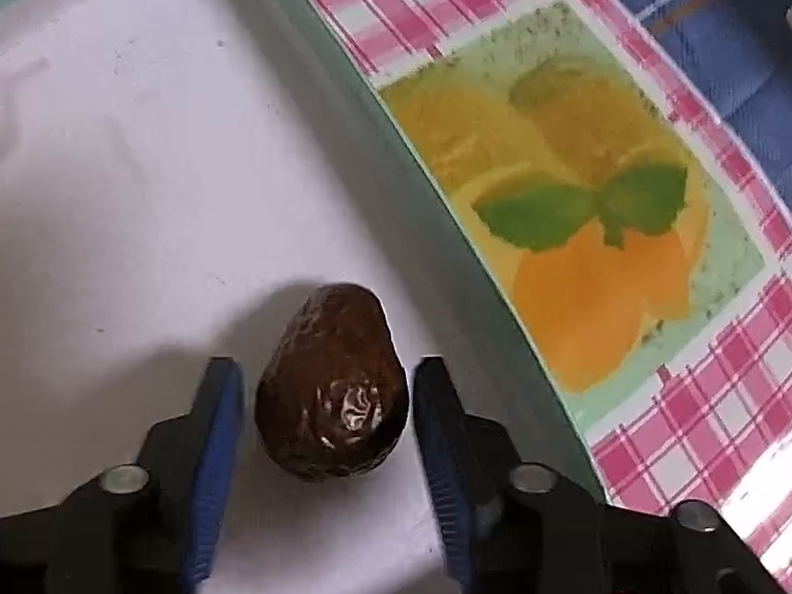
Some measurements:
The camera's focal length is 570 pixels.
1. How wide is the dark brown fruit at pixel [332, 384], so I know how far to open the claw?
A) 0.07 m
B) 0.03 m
B
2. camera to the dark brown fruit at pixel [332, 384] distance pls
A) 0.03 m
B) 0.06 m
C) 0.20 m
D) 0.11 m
D
